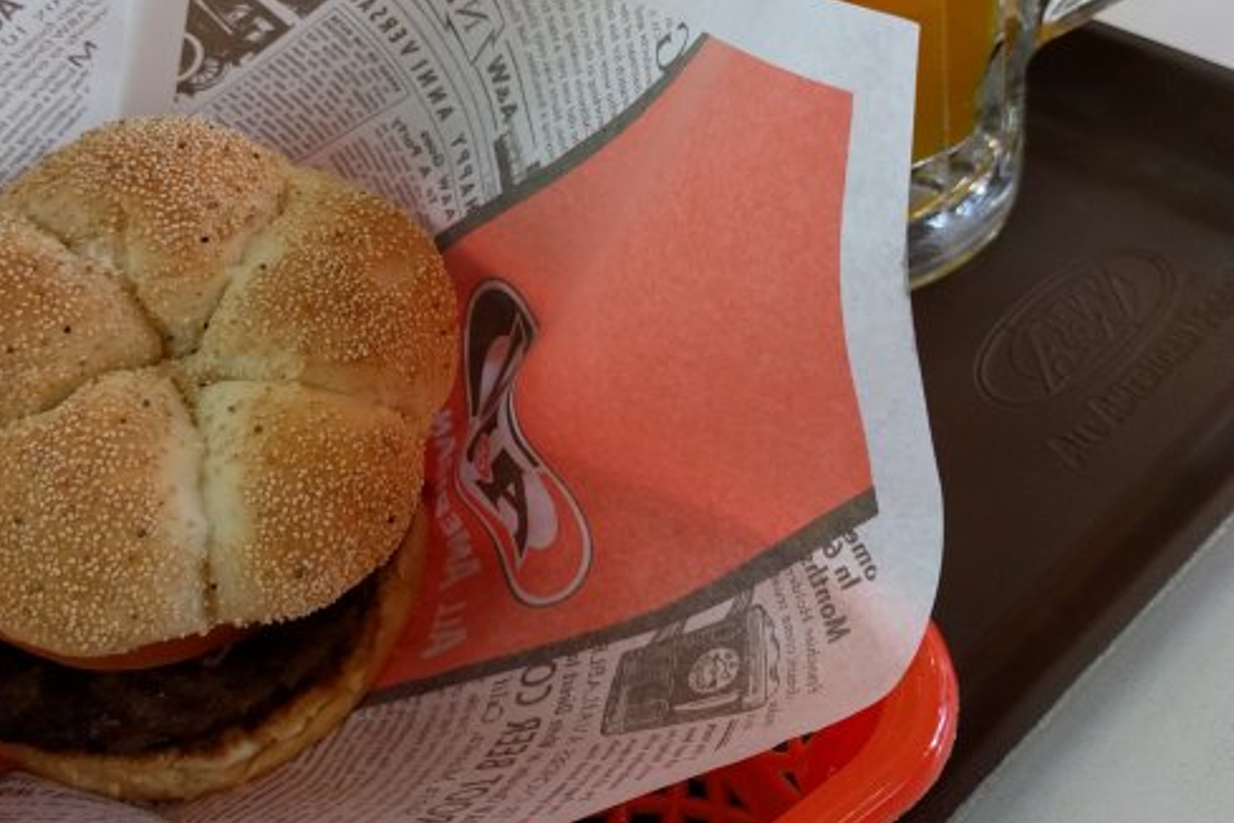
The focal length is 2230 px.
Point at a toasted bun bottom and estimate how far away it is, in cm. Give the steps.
Position in the image: (261, 735)
Edges: (54, 781), (417, 594)
Size in the image = √((417 − 54)² + (781 − 594)²) = 408 px
Physical size ≈ 7.1 cm
Depth = focal length × physical size / size in the image = 2230 × 7.1 / 408 = 38.8 cm
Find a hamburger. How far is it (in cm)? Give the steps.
Position in the image: (160, 455)
Edges: (109, 793), (210, 127)
Size in the image = √((210 − 109)² + (793 − 127)²) = 674 px
Physical size ≈ 11.9 cm
Depth = focal length × physical size / size in the image = 2230 × 11.9 / 674 = 39.4 cm
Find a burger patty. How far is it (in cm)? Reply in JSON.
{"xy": [127, 695], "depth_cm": 39.2}
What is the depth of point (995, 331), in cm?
42.5
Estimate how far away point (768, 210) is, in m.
0.363
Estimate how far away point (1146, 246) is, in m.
0.435
